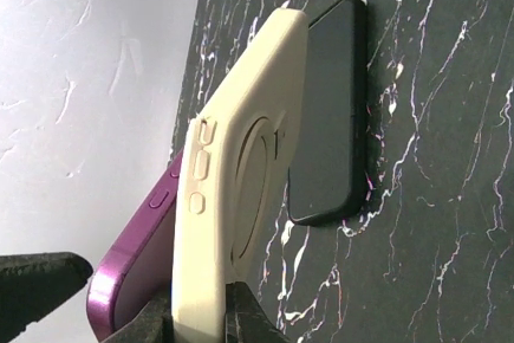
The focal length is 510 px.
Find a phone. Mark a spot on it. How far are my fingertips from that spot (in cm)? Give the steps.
Where the fingertips would meet: at (203, 294), depth ≈ 14.9 cm
Phone: at (327, 181), depth ≈ 34.0 cm
Forward = object depth - fingertip depth = 34.0 - 14.9 = 19.1 cm
Right of the fingertips ≈ 7.3 cm
Down from the fingertips ≈ -5.2 cm
Distance = √(forward² + right² + down²) = √(19.1² + 7.3² + (-5.2)²) = 21.1 cm
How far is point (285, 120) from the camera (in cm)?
18.9
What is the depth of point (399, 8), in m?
0.309
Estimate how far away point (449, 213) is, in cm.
25.7
